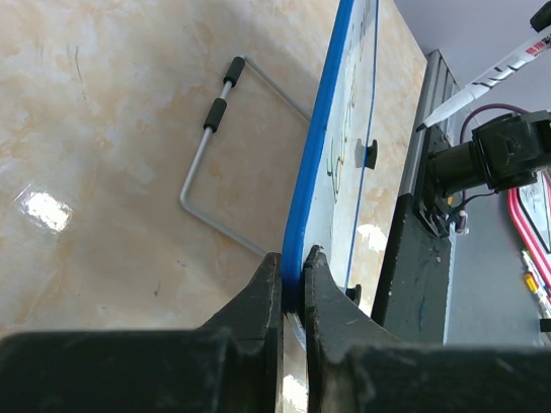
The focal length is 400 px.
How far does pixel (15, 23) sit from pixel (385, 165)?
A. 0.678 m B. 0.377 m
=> B
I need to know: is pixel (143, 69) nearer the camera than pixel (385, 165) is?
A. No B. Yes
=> B
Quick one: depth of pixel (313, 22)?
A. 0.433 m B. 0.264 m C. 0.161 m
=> A
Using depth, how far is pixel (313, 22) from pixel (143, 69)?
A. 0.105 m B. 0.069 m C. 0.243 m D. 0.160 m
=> C
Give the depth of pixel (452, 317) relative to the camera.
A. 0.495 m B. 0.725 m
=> A
